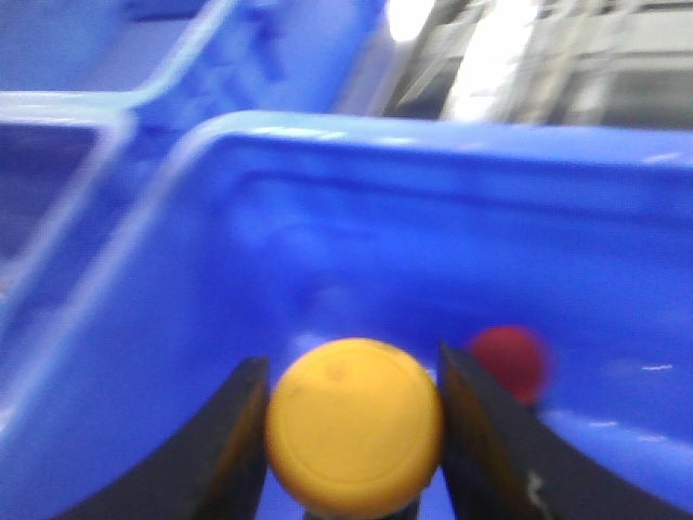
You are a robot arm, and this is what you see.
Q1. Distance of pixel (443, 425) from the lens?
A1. ~10 cm

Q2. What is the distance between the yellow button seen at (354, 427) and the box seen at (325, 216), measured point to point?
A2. ~18 cm

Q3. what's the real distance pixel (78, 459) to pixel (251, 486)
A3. ~16 cm

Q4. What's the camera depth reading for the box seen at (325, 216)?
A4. ~27 cm

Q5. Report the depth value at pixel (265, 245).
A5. ~30 cm

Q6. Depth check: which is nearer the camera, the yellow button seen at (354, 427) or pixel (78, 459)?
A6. The yellow button seen at (354, 427)

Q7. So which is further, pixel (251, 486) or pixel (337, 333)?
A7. Pixel (337, 333)

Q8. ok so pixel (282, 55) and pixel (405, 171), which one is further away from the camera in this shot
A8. Pixel (282, 55)

